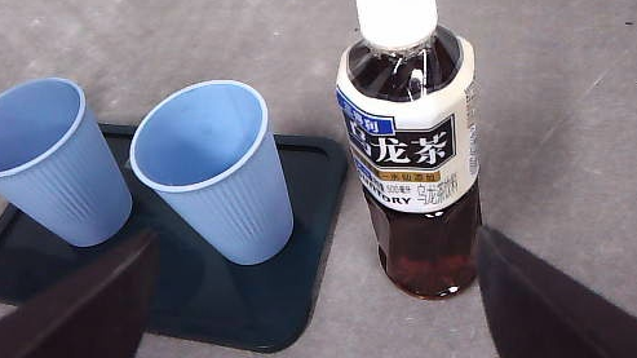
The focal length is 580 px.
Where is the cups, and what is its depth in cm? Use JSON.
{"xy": [40, 163], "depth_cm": 34.7}
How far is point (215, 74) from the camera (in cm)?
52.9
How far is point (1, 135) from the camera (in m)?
0.394
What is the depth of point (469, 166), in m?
0.270
